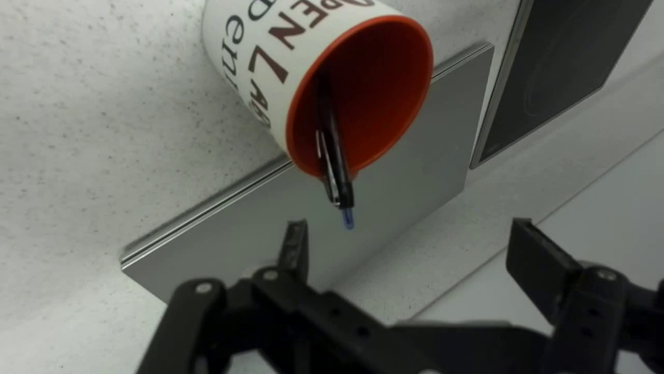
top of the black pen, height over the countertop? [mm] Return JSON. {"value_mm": 115}
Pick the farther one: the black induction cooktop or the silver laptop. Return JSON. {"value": "black induction cooktop"}
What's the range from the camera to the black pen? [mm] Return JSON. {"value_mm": 186}
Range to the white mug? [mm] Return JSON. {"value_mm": 206}
